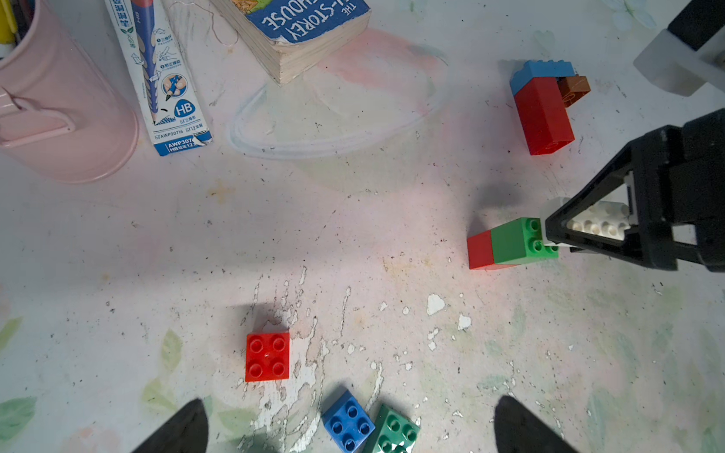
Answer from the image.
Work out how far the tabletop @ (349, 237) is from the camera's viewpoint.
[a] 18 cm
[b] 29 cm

[b] 29 cm

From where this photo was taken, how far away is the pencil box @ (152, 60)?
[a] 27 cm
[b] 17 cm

[a] 27 cm

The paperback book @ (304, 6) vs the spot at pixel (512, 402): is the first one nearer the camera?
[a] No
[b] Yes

[a] No

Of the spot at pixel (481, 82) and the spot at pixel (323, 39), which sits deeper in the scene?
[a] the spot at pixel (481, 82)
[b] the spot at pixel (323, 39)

[a] the spot at pixel (481, 82)

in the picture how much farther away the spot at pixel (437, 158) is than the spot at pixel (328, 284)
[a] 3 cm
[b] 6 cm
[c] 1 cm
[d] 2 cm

[b] 6 cm

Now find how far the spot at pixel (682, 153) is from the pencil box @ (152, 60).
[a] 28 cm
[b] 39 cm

[b] 39 cm

